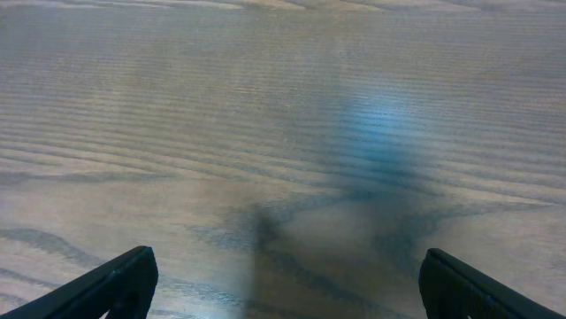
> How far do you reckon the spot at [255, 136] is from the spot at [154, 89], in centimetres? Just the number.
10.3
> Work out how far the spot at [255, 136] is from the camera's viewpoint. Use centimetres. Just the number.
21.6
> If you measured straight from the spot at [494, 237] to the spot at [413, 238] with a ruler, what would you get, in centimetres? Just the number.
4.8
